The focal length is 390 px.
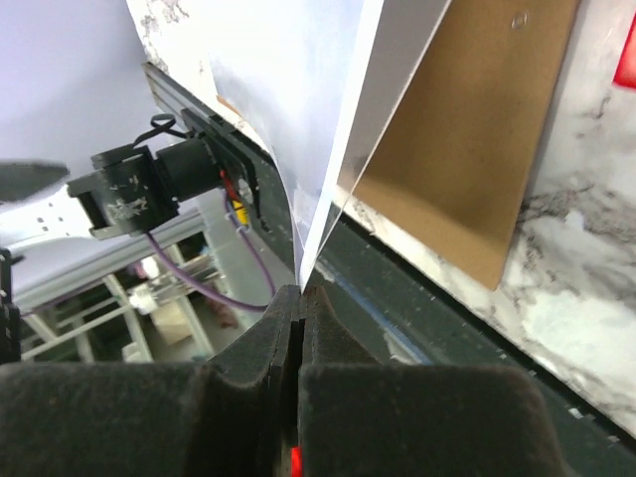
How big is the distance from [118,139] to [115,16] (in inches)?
7.41

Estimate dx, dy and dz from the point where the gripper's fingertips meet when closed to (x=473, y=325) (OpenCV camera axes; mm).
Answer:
(83, 23, 47)

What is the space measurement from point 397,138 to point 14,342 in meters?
0.242

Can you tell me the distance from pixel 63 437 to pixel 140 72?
71.3 centimetres

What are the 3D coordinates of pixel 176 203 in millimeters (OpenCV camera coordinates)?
(-160, -42, 432)

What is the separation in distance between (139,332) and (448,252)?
2852mm

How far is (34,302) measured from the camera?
677 millimetres

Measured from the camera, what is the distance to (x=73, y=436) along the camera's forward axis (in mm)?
30

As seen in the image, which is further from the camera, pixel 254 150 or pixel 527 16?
pixel 254 150

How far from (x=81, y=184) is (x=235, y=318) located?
247.6 cm

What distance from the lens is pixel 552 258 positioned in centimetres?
13.6

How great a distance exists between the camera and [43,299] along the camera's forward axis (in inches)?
26.83

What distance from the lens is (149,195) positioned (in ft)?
1.288

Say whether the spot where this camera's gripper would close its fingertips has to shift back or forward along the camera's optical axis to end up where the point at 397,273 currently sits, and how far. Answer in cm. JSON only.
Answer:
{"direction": "forward", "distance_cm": 8.7}

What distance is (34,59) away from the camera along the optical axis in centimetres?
54.3

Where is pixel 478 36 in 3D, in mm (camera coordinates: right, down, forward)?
(48, -62, 118)

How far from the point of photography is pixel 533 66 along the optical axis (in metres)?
0.108

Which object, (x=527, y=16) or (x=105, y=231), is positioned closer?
(x=527, y=16)

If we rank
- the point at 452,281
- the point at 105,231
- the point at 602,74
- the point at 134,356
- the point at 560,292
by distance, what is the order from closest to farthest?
1. the point at 602,74
2. the point at 560,292
3. the point at 452,281
4. the point at 105,231
5. the point at 134,356

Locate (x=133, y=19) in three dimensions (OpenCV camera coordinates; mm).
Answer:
(-258, -305, 531)

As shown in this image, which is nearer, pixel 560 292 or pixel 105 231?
pixel 560 292

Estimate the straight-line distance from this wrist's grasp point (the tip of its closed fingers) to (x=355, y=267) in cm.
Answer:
13.8

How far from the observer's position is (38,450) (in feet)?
0.097

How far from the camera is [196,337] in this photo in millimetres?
2563

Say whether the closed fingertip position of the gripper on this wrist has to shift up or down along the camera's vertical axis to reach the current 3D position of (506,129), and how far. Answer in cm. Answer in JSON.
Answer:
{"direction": "up", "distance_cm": 5.5}

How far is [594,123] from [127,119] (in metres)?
0.699

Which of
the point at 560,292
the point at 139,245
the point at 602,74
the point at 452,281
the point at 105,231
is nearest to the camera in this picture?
the point at 602,74
